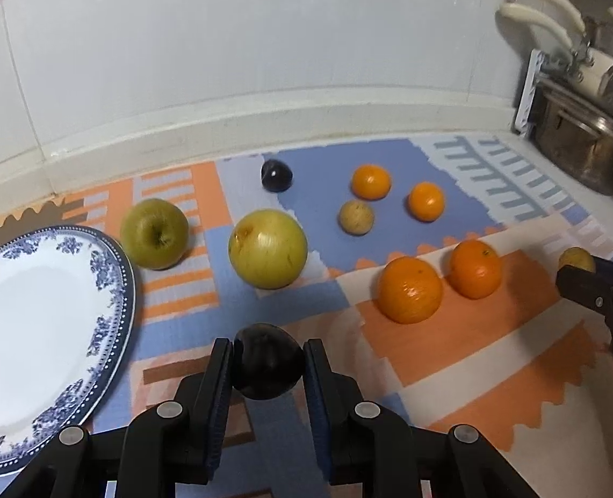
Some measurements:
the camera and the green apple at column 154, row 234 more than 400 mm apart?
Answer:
No.
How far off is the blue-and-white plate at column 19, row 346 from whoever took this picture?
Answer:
154 mm.
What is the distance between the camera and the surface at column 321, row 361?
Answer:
102 mm.
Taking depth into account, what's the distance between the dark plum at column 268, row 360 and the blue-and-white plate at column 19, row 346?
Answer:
191 mm.
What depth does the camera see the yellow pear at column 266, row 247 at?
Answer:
185 mm.
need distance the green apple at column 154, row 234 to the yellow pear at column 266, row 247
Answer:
77 mm.
